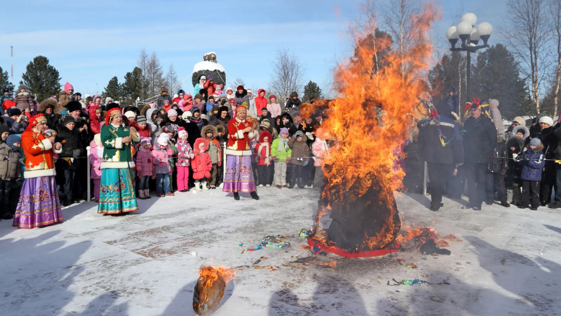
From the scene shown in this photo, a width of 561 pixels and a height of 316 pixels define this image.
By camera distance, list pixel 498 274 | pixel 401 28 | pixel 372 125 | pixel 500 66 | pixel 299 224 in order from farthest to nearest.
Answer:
pixel 500 66, pixel 401 28, pixel 299 224, pixel 372 125, pixel 498 274

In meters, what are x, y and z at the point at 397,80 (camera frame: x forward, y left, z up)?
(6.35, -1.88, 1.23)

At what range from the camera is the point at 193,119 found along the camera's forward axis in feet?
42.7

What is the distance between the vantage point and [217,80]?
801 inches

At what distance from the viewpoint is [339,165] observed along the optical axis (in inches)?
244

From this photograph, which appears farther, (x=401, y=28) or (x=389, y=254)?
(x=401, y=28)

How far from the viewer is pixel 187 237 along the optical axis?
6.70 meters

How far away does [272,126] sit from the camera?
533 inches

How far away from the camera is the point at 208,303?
385cm

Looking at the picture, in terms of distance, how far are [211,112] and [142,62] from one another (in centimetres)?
3293

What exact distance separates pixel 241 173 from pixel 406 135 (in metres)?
4.10

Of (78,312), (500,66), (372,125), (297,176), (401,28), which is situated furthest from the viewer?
(500,66)

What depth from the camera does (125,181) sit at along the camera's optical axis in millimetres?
8352

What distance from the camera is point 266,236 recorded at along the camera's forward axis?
6.70 meters

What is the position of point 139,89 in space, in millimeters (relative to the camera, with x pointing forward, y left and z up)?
(35875, 12751, 6144)

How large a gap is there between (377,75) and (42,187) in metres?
6.39

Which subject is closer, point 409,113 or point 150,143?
point 409,113

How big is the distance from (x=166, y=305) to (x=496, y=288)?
3782 millimetres

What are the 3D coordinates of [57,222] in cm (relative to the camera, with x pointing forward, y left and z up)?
(762, 429, -123)

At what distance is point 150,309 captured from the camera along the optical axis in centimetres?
405

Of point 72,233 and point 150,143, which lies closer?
point 72,233

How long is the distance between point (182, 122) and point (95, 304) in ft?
28.6

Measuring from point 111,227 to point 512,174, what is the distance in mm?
9501
